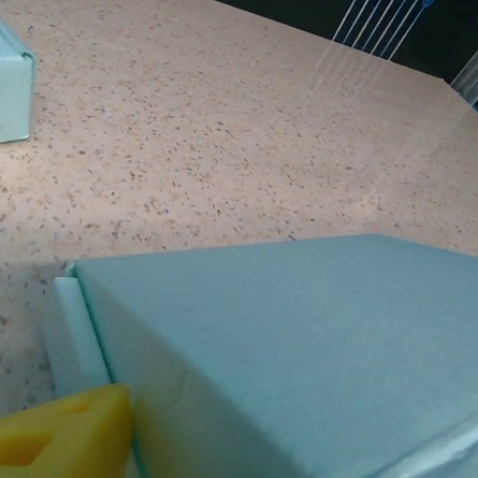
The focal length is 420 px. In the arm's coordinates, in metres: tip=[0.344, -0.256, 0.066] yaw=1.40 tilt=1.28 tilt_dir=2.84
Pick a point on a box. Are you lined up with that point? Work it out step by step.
Box: at (333, 365)
Going straight down, the gripper lands at: (231, 410)
Offset right in the image ≈ 0.009 m
Offset up in the image ≈ 0.000 m
Image right, in the arm's axes = (cos(yaw), sin(yaw)) = (cos(1.40), sin(1.40)) = (0.170, 0.985)
Image up, in the arm's axes = (-sin(yaw), cos(yaw)) = (-0.985, 0.170)
Move = offset right × image right + offset up × image up = 0.009 × (0.170, 0.985) + 0.000 × (-0.985, 0.170) = (0.002, 0.009) m
New position = tip + move = (0.344, -0.256) + (0.002, 0.009) = (0.346, -0.247) m
Distance to move = √(0.002² + 0.009²) = 0.009 m
Lined up (within 0.02 m)? 0.009 < 0.02, so yes
